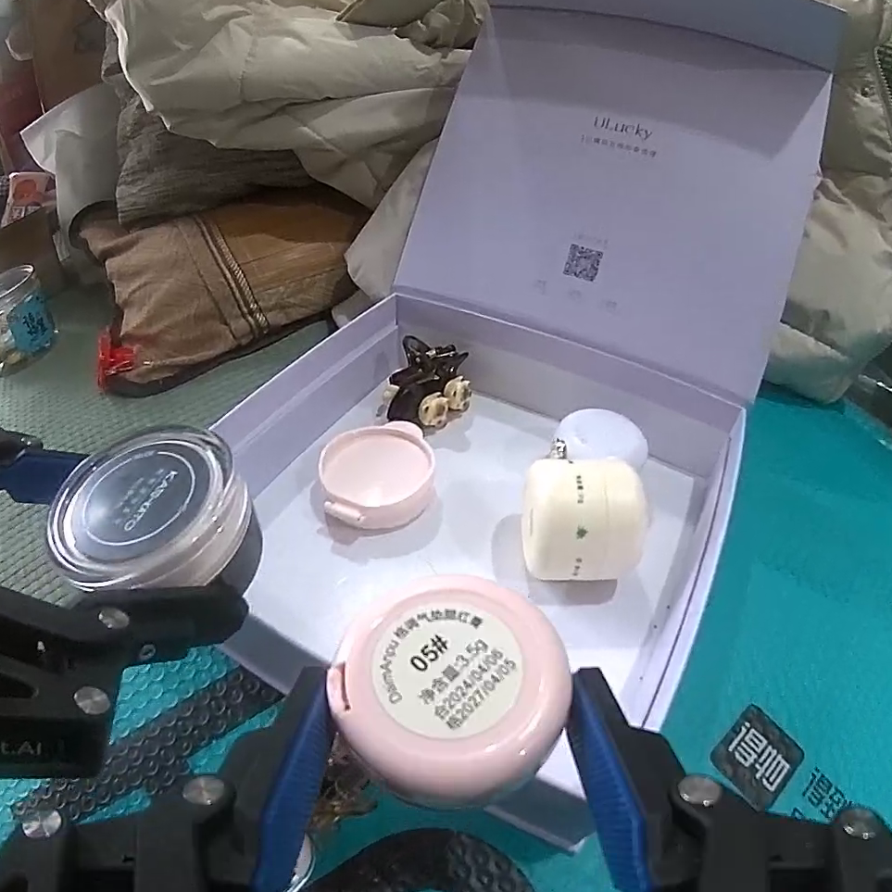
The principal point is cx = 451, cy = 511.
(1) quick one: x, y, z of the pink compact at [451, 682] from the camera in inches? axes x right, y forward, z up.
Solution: (0.0, 4.2, -1.1)
